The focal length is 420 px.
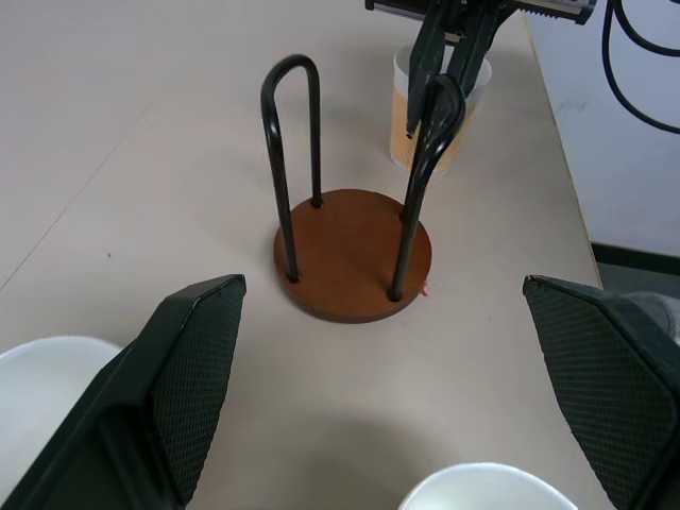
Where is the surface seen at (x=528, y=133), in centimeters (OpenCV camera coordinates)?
(17.6, -11.5, 38.8)

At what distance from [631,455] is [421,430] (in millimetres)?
174

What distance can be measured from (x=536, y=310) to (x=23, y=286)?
309 mm

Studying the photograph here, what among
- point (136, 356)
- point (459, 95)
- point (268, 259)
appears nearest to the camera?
point (136, 356)

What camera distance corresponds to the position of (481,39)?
0.194 m

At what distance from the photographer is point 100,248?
29.3 centimetres

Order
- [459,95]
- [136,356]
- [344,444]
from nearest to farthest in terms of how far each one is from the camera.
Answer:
1. [136,356]
2. [459,95]
3. [344,444]

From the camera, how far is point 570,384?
0.083m

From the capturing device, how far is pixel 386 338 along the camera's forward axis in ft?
0.853

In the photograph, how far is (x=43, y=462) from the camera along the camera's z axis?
54 mm

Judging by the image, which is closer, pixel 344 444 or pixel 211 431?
pixel 211 431

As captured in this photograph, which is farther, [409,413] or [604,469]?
[409,413]

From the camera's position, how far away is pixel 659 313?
1.255 ft

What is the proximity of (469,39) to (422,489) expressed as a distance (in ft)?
0.634

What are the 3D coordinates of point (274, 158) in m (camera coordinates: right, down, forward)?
(-0.029, -0.044, 0.187)

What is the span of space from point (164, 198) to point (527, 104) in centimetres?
35.1

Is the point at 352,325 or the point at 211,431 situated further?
the point at 352,325

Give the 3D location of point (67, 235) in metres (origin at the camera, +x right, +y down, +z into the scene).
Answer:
(-0.196, -0.015, 0.299)

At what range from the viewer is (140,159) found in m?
0.348

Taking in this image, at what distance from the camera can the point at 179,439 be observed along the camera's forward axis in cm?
6.6

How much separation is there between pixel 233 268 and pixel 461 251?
161 millimetres

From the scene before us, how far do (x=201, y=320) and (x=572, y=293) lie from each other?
0.236 feet

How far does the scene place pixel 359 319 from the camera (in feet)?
0.851
